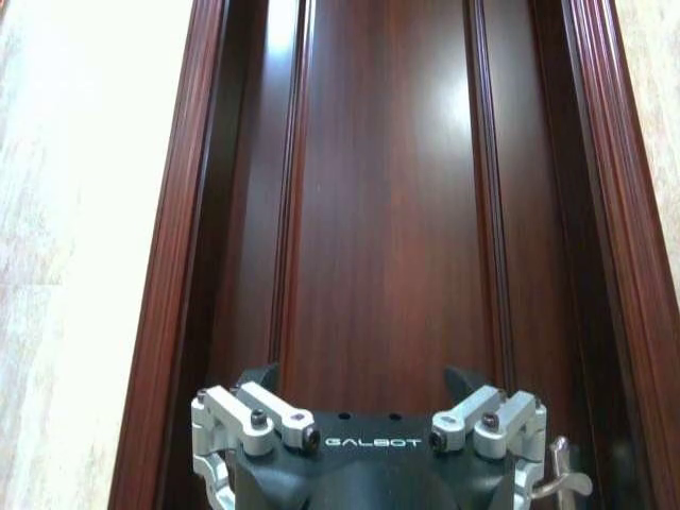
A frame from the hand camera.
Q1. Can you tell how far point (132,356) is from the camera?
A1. 21.5 in.

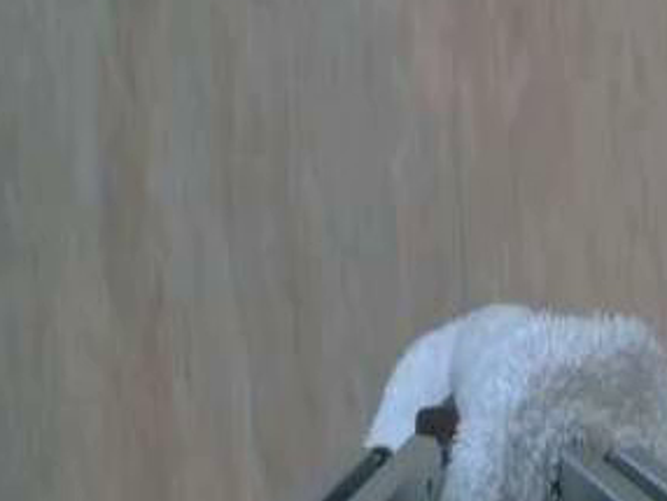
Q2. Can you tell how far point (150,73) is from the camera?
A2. 13.4 in.

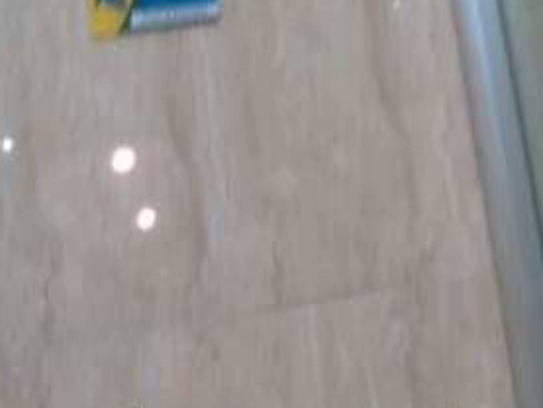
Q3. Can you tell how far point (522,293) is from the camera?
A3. 20.5 in.

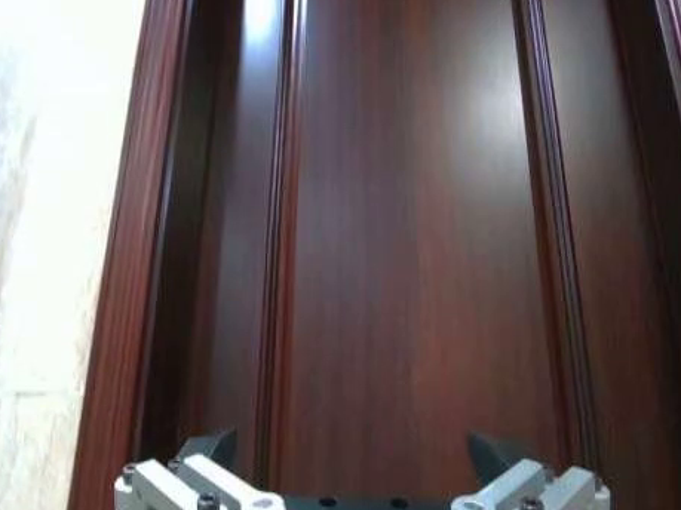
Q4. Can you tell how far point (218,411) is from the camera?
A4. 25.9 in.

